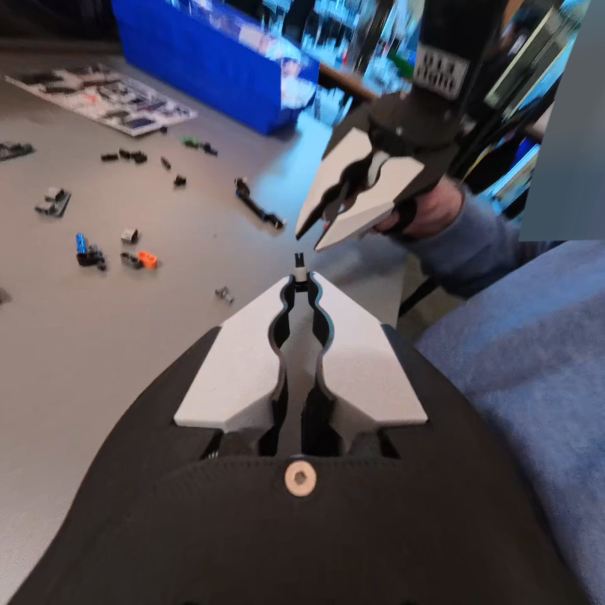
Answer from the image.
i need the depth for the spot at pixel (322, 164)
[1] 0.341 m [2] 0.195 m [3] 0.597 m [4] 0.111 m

2

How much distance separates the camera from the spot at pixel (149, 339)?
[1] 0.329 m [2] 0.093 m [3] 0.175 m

3

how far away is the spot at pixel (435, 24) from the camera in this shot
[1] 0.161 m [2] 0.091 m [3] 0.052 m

1

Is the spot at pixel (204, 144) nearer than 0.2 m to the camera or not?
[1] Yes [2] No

2

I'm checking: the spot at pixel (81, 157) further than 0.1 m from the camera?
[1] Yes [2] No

1

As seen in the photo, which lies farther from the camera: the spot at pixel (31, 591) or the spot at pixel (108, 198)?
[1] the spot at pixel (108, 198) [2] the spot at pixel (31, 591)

1

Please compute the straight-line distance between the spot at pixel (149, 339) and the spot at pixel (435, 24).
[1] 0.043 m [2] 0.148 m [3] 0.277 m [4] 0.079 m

3

